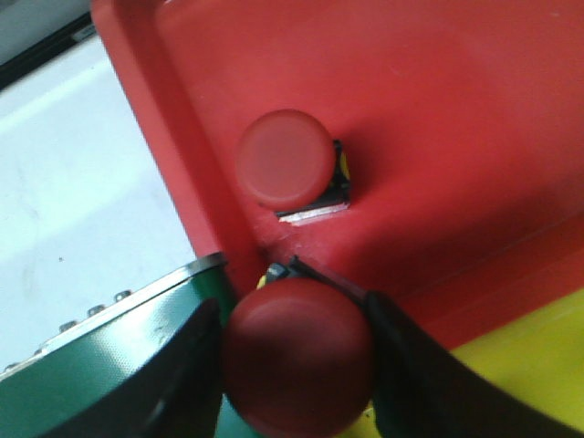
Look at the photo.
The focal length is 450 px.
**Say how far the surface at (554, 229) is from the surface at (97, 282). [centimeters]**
23.2

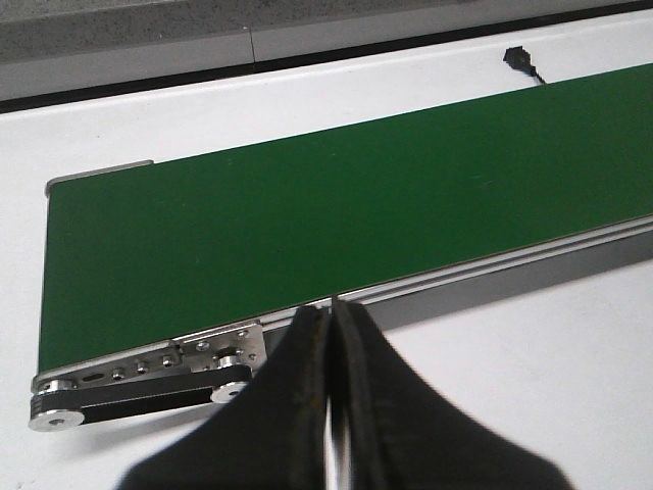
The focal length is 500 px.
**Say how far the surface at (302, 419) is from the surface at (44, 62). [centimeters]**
55.0

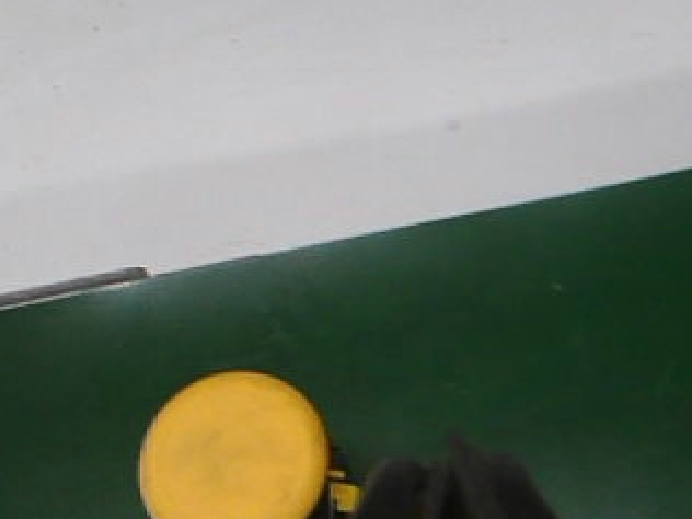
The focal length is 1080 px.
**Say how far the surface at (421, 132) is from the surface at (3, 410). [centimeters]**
18.3

